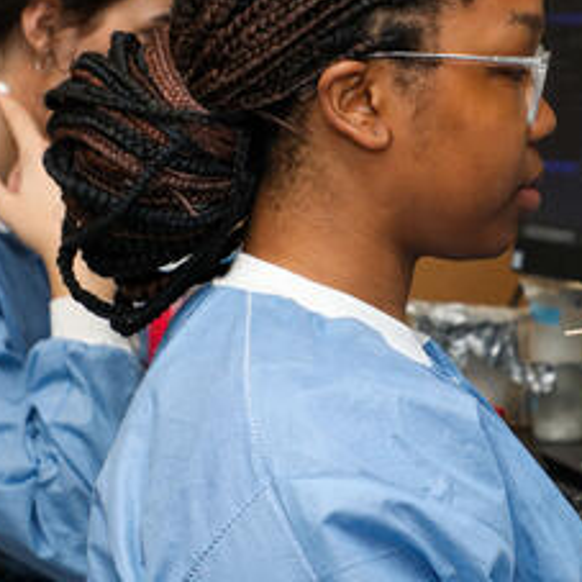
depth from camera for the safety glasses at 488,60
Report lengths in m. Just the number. 1.40
